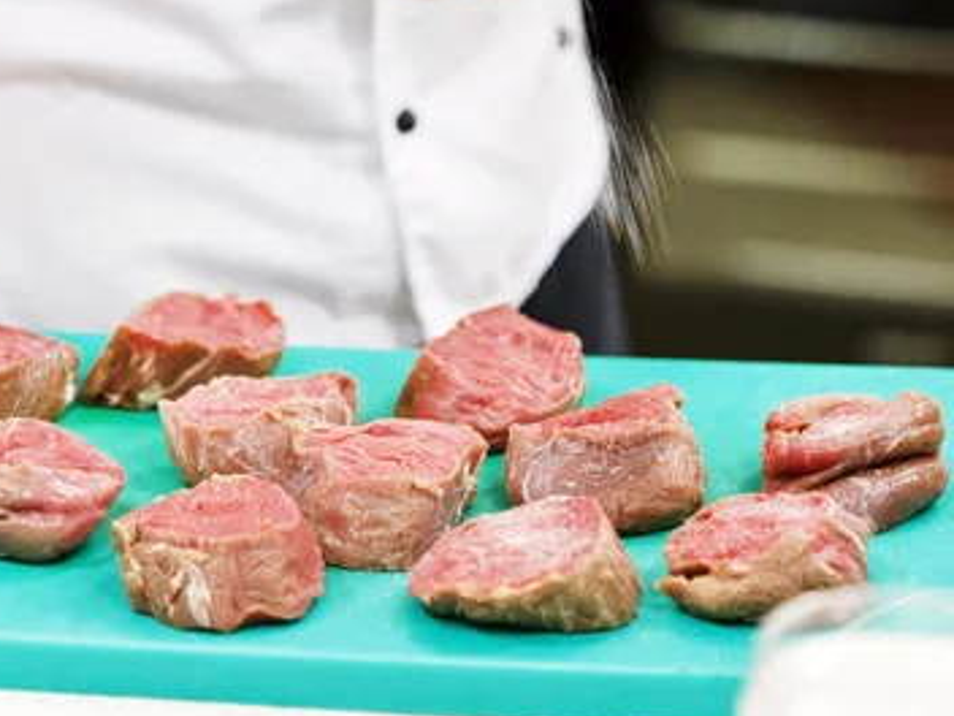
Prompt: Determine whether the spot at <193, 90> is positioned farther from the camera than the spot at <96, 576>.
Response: yep

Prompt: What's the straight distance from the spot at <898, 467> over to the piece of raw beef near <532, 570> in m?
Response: Somewhere around 0.17 m.

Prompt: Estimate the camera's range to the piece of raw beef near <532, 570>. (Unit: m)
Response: Somewhere near 1.43 m.

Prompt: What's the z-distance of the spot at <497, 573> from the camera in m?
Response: Looks like 1.43 m.

